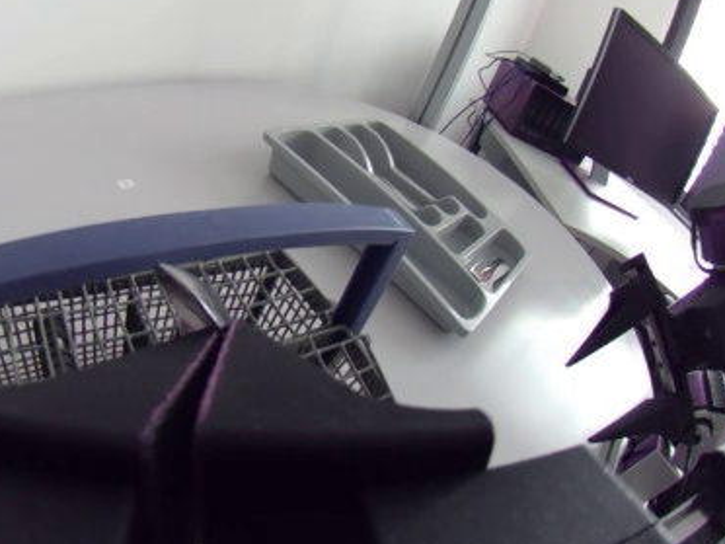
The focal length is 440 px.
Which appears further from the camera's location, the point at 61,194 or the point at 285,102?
the point at 285,102

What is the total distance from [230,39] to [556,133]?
1.13 meters

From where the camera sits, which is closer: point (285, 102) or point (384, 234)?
point (384, 234)

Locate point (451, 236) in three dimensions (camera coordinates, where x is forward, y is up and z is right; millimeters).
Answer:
(642, 48, 132)

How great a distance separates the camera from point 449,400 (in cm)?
43.0

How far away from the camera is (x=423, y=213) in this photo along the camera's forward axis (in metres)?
0.61

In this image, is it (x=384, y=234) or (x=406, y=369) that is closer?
(x=384, y=234)

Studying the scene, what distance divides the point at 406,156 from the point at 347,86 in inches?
19.66

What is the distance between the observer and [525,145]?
136.6 cm

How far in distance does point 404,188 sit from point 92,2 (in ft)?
1.87

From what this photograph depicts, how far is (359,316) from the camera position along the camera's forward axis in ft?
0.81

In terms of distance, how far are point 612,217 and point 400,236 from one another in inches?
52.17

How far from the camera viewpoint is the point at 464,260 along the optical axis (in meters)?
0.56

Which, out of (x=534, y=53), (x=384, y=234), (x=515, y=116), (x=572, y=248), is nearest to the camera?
(x=384, y=234)

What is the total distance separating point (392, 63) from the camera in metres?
1.21

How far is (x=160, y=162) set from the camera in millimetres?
498

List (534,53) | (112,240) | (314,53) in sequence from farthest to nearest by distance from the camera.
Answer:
(534,53), (314,53), (112,240)

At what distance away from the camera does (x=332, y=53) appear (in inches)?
38.71

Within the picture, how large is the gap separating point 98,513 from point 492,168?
3.508ft

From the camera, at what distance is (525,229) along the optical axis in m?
0.83

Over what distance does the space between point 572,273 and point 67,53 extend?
37.54 inches

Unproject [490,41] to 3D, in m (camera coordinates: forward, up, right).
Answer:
(1.611, 0.909, 0.581)

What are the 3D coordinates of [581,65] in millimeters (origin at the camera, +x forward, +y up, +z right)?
(1853, 950, 1165)
